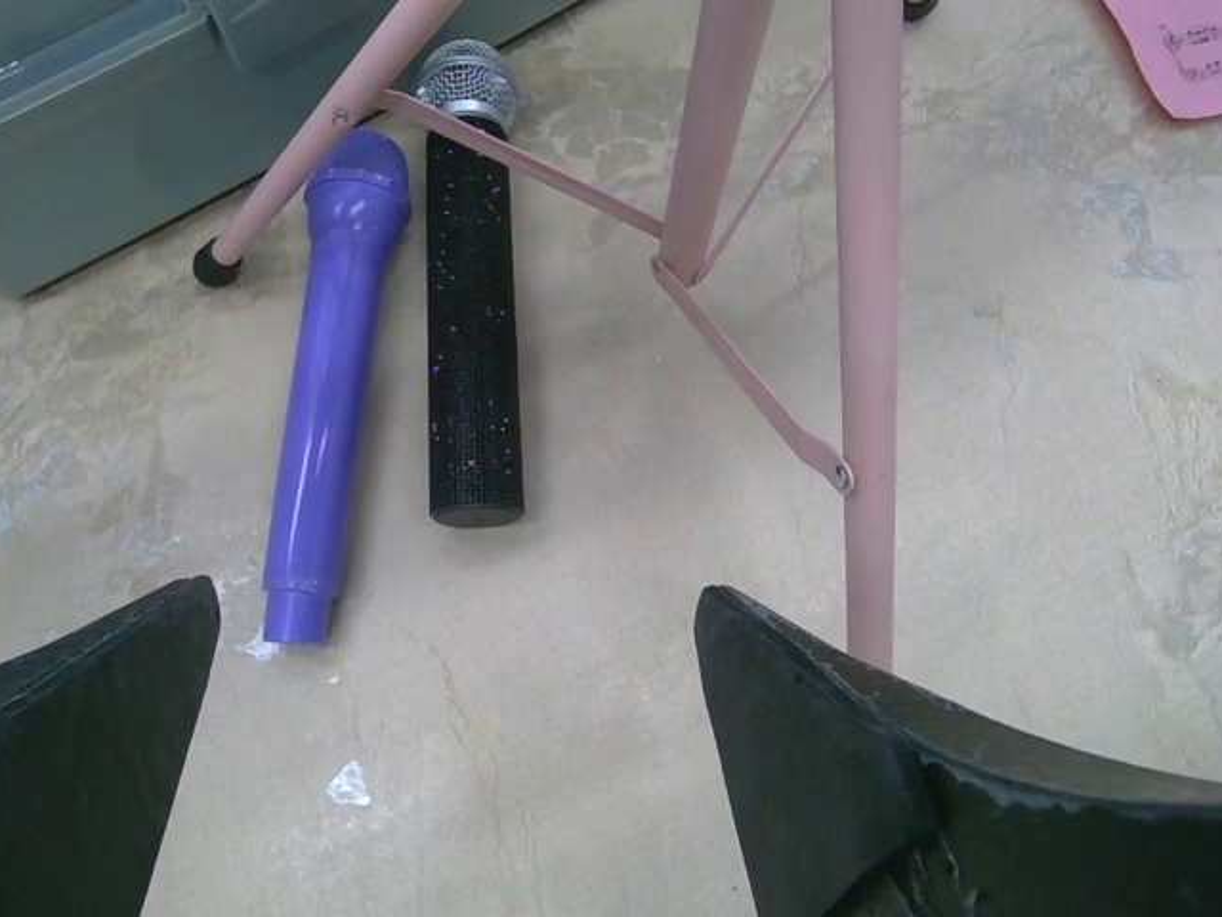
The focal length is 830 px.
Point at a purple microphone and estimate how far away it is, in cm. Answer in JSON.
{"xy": [358, 191], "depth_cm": 36.6}
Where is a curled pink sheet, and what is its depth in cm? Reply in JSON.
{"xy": [1213, 46], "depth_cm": 40.4}
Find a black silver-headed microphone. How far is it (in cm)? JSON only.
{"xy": [464, 85], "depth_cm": 37.8}
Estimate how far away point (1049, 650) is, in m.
0.321
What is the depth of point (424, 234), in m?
0.374
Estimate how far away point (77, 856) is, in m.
0.098
